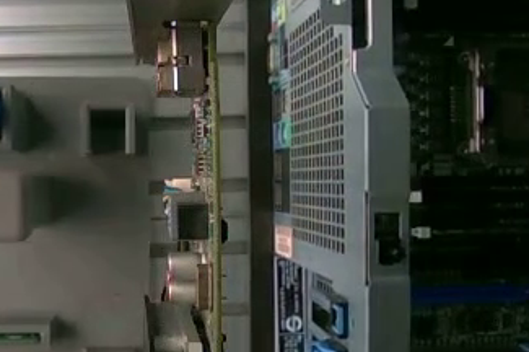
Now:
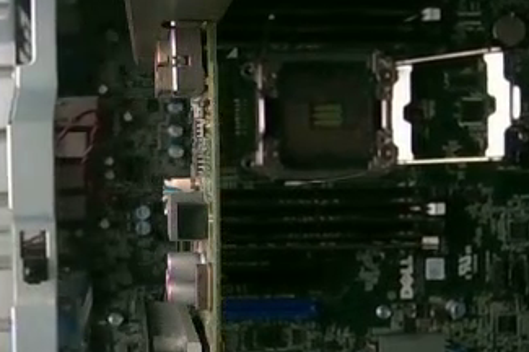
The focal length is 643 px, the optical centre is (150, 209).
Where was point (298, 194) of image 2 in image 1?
[510, 181]
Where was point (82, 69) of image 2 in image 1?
hidden
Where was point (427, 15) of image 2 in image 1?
out of view
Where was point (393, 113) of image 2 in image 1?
out of view
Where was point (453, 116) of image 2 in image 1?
out of view
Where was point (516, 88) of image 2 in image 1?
out of view
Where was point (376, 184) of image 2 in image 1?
out of view
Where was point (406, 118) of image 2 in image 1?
out of view
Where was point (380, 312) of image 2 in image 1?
out of view
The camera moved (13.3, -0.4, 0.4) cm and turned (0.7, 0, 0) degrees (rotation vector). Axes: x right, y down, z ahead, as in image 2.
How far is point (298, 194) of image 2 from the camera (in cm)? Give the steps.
In image 1: (510, 181)
Lens distortion: small
Corrected for the turn = (510, 181) rotated by (-0.7, 0, 0) degrees = (510, 189)
Parallax in x = 510 − 298 = 212 px
Pixels from centre = 510 − 150 = 360 px
Depth = (focal length × move right − pixels from centre × move ahead) ÷ parallax = (643 × 13.3 − 360 × 0.4) ÷ 212 = (8551.9 − 144) ÷ 212 = 8407.9 ÷ 212 = 39.7 cm
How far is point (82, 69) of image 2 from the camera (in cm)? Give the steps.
In image 1: hidden, so can't triangulate
Depth by eye ≈ 38.5 cm
